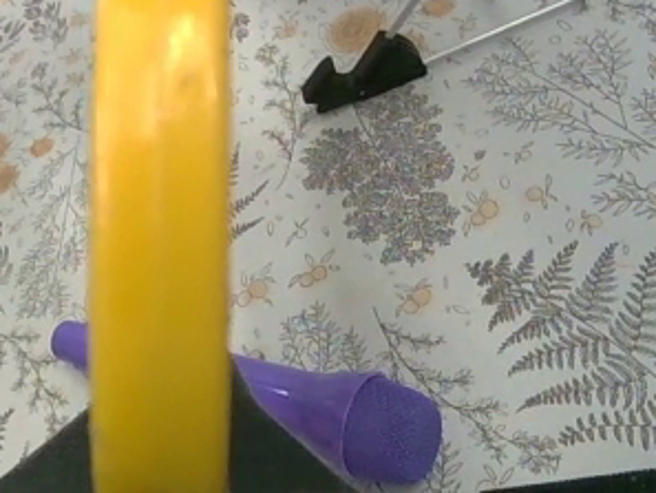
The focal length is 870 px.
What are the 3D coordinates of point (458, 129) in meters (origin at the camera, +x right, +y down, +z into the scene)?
(0.072, -0.067, 0.511)

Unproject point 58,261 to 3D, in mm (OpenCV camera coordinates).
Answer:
(-180, 10, 564)

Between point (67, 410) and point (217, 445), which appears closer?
point (217, 445)

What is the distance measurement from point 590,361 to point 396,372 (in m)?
0.089

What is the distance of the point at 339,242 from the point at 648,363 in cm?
17.0

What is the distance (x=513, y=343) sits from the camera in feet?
1.409

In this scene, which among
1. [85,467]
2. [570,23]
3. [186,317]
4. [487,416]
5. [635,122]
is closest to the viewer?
[186,317]

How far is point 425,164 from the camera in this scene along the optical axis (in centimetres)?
50.5

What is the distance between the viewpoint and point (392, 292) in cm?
46.7

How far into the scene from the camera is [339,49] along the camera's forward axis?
22.91 inches

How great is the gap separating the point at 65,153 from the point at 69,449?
56.7 centimetres

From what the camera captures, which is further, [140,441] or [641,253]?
[641,253]

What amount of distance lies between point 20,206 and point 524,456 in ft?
1.290

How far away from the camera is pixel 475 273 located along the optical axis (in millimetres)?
457

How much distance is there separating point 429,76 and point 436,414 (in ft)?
0.751

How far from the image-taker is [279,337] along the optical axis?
0.475 metres

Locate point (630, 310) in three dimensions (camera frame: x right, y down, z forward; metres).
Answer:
(0.135, 0.029, 0.420)

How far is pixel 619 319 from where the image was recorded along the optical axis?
419mm

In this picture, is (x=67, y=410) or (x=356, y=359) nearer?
(x=356, y=359)

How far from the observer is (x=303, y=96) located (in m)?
0.544

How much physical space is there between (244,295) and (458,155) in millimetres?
143

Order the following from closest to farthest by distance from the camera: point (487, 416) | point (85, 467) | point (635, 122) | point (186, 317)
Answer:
point (186, 317), point (85, 467), point (487, 416), point (635, 122)

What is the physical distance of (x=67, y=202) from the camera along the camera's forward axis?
23.39 inches
